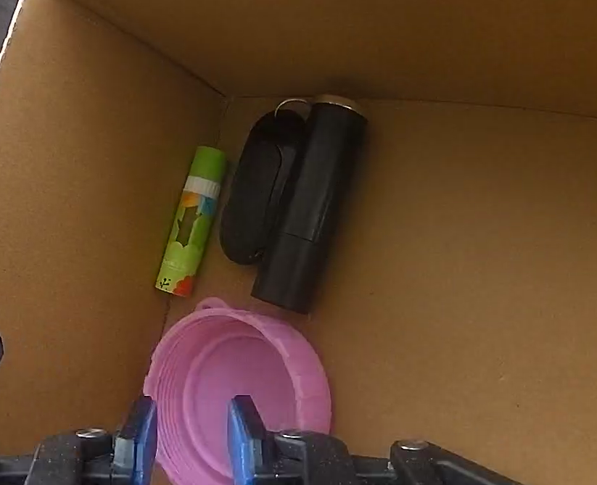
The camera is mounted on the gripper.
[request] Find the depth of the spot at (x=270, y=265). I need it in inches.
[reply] Somewhere near 7.4 in.
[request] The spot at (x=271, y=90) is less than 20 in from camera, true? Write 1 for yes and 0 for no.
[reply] 1
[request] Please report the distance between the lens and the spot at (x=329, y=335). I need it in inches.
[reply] 7.4 in or so.
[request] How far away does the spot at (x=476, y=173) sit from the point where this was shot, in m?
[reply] Maybe 0.170 m.
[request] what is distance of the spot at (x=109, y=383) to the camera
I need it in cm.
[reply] 21.6 cm.
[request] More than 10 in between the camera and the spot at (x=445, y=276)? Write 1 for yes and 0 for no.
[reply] 0
